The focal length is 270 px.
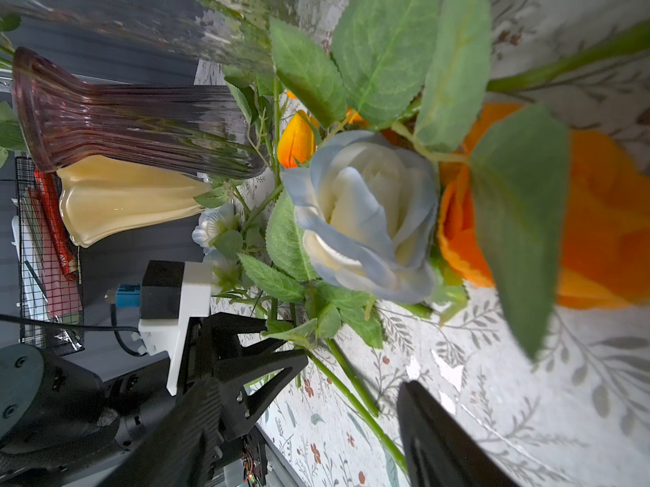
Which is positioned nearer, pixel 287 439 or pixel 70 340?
pixel 287 439

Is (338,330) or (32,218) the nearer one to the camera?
(338,330)

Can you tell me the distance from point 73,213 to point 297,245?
0.36 meters

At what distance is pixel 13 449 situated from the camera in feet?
0.47

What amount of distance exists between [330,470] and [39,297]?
1.942ft

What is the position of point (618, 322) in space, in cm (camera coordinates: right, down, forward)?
(10.1, 2.5, 10.1)

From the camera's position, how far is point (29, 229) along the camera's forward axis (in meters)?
0.47

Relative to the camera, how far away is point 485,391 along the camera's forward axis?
14.1 cm

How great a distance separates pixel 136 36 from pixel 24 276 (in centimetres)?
57.3

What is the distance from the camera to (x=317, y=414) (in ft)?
0.94

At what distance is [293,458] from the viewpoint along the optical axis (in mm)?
347

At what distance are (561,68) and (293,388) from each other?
0.34 metres

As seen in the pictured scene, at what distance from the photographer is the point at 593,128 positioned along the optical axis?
10.1 cm

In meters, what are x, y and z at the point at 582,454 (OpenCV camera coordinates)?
(0.099, 0.076, 0.113)

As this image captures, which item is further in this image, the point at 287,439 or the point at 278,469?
the point at 278,469

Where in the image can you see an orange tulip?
[297, 138]

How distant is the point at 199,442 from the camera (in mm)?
85

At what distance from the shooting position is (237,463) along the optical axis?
49.6 cm
